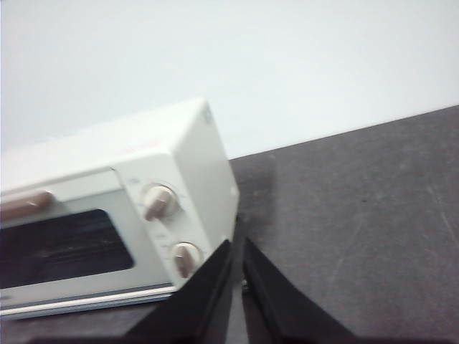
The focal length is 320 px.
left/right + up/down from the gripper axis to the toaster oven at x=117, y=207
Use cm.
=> left by 12.6 centimetres, down by 9.0 centimetres
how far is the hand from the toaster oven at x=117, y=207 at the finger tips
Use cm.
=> about 25.7 centimetres
